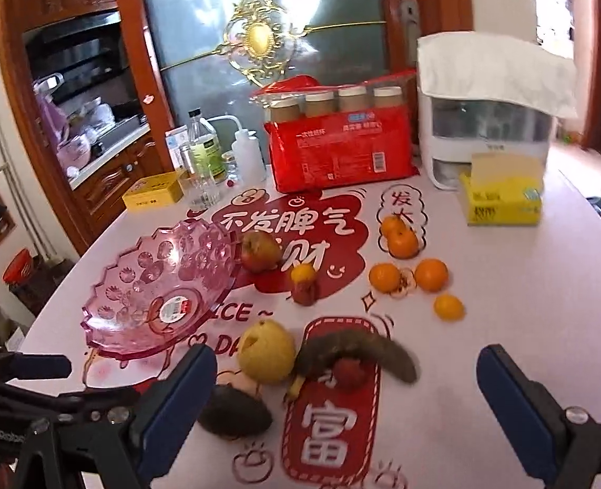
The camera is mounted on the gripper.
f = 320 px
### What distance separates the spot at pixel 189,297 from the spot at pixel 397,51 in inches?
25.4

### Give me the range from the camera to the spot at pixel 359,113. (in inches)
22.1

### Quick one: depth of the spot at pixel 294,258 in inches?
20.0

